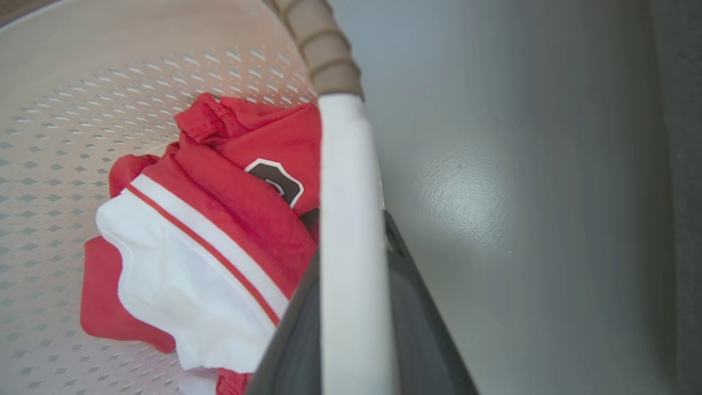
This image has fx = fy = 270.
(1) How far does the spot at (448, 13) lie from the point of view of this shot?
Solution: The camera is 0.179 metres from the spot at (448, 13).
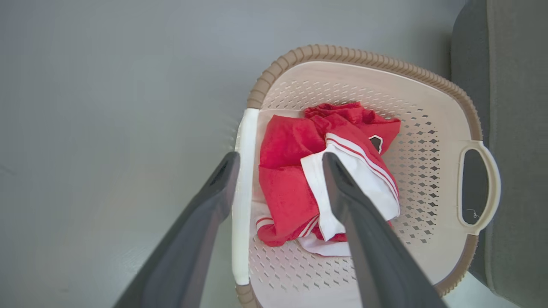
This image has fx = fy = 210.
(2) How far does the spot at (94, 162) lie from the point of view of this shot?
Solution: The camera is 0.220 metres from the spot at (94, 162).
